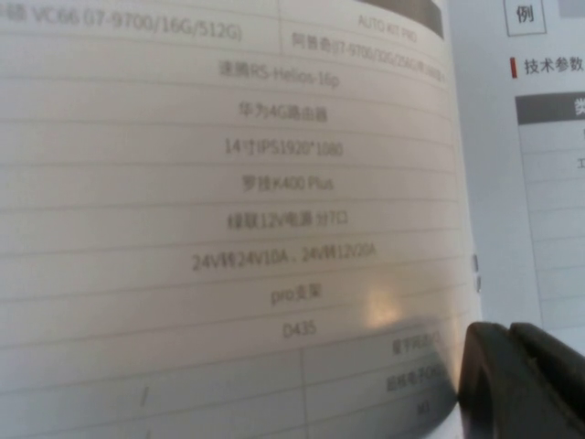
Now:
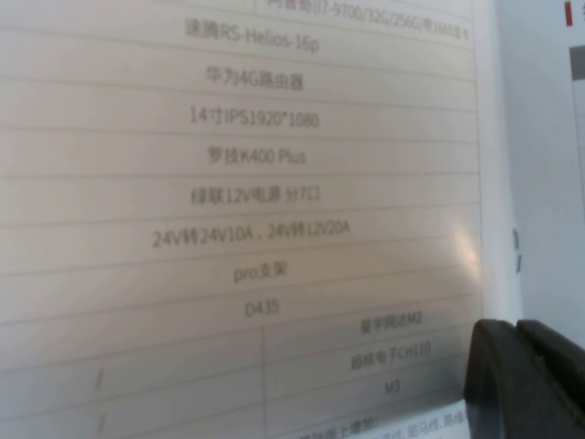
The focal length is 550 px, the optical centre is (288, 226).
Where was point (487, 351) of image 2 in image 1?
on the gripper
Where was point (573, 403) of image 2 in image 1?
on the gripper
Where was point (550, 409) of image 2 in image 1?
on the gripper
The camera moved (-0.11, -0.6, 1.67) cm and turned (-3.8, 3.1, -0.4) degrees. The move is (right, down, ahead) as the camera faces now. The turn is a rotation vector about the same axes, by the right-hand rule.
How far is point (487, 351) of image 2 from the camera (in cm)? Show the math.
Match in image 1: it moves with the camera, so can't triangulate
Depth ≈ 10.0 cm
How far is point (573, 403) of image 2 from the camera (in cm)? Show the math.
Match in image 1: it moves with the camera, so can't triangulate
Depth ≈ 8.0 cm
